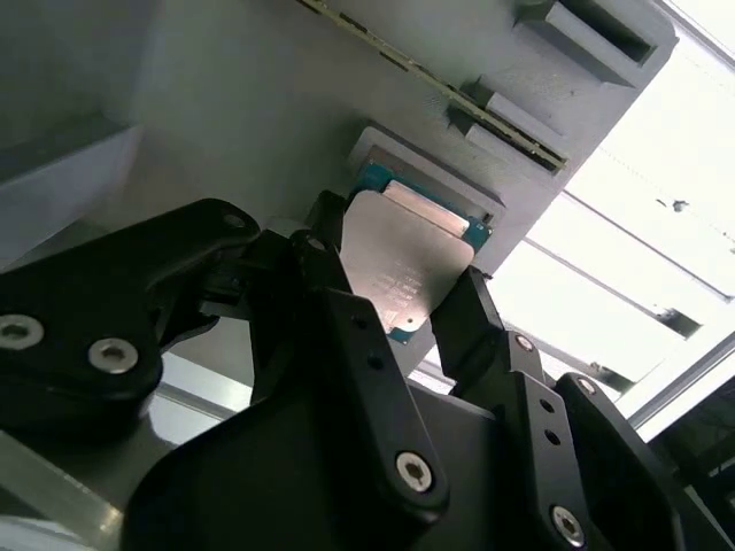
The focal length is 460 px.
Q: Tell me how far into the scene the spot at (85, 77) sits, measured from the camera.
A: 15.0 cm
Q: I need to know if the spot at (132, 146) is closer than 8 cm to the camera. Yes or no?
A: no
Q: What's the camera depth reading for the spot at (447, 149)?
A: 15.9 cm
